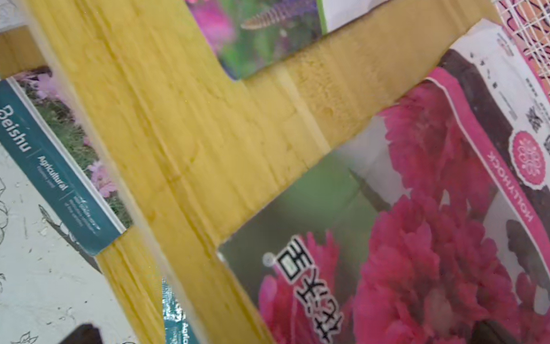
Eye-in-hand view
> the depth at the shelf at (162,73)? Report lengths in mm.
106
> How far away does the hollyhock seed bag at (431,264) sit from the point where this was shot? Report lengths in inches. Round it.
5
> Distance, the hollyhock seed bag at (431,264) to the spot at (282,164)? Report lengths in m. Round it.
0.06
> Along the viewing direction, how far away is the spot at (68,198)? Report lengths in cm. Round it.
24
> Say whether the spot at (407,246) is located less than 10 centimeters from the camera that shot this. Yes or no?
no
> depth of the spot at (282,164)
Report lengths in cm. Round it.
12
